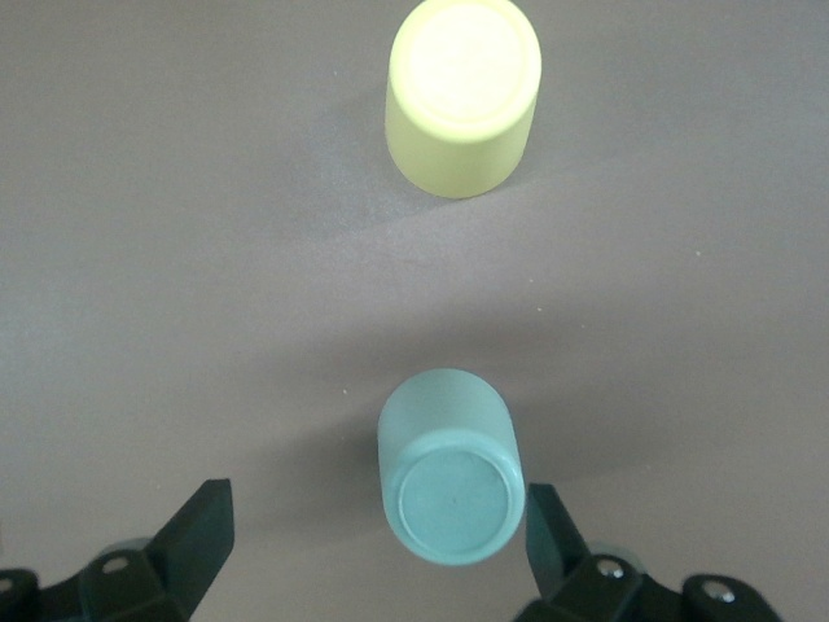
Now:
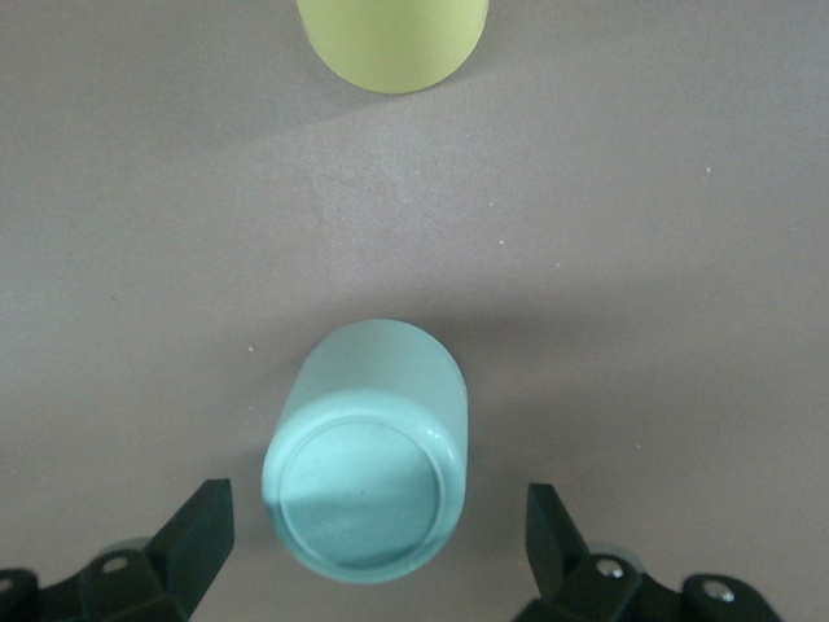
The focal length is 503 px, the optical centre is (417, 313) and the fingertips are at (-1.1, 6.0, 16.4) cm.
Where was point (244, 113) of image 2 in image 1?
[342, 212]
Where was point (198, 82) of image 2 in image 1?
[309, 189]
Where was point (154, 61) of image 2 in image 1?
[275, 174]
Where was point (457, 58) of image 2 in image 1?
[505, 174]
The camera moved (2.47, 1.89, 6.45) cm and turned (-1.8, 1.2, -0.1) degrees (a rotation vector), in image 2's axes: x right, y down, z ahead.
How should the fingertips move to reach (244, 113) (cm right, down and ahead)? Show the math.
Match in image 1: (342, 212)
Lens distortion: small
Without the rotation = (342, 212) rotated by (1.8, -1.2, 0.1) degrees = (331, 195)
Shift in x = 331 - 244 = 87 px
Pixels from centre = 331 - 417 = -86 px
Depth = (focal length * move right - pixels from centre * move ahead) / shift = (503 * 2.47 - (-86) * 6.45) / 87 = (1242.41 - (-554.7)) / 87 = 1797.11 / 87 = 20.7 cm
Right of the camera = (x - centre x) * depth / focal length = (244 - 417) * 20.7 / 503 = -7.1 cm
Down from the camera = (y - centre y) * depth / focal length = (113 - 313) * 20.7 / 503 = -8.2 cm
Offset = (right, down, depth) - fingertips = (-7.1, -8.2, 20.7) - (-1.1, 6.0, 16.4) = (-6.0, -14.2, 4.3) cm
Between the fingers? no
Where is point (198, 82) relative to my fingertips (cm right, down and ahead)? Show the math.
Match in image 1: (309, 189)
Lens distortion: small
Without the rotation = (309, 189) rotated by (1.8, -1.2, 0.1) degrees = (297, 171)
Shift in x = 297 - 198 = 99 px
Pixels from centre = 297 - 417 = -120 px
Depth = (focal length * move right - pixels from centre * move ahead) / shift = (503 * 2.47 - (-120) * 6.45) / 99 = (1242.41 - (-774)) / 99 = 2016.41 / 99 = 20.4 cm
Right of the camera = (x - centre x) * depth / focal length = (198 - 417) * 20.4 / 503 = -8.9 cm
Down from the camera = (y - centre y) * depth / focal length = (82 - 313) * 20.4 / 503 = -9.4 cm
Offset = (right, down, depth) - fingertips = (-8.9, -9.4, 20.4) - (-1.1, 6.0, 16.4) = (-7.8, -15.4, 4.0) cm
Between the fingers? no
